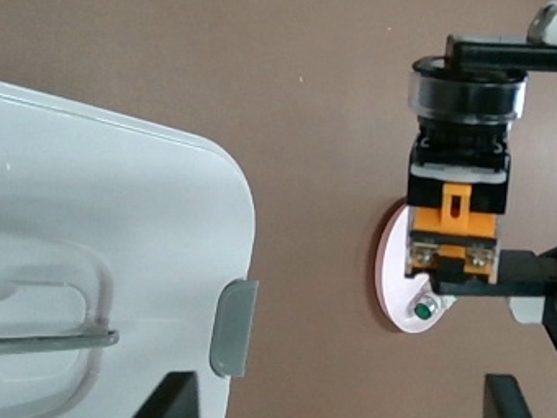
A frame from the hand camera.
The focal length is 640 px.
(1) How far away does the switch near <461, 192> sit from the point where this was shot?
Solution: About 18.4 cm.
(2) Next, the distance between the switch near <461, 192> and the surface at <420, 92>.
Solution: About 3.3 cm apart.
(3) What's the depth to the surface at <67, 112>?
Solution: 34.7 cm from the camera.
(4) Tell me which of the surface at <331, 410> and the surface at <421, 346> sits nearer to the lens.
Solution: I'd say the surface at <331, 410>.
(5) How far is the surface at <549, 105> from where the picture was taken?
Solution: Its depth is about 107.6 cm.
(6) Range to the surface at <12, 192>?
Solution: Close to 33.3 cm.
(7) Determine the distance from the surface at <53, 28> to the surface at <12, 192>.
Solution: Somewhere around 20.2 cm.
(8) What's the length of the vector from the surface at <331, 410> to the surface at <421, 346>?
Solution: Approximately 18.5 cm.
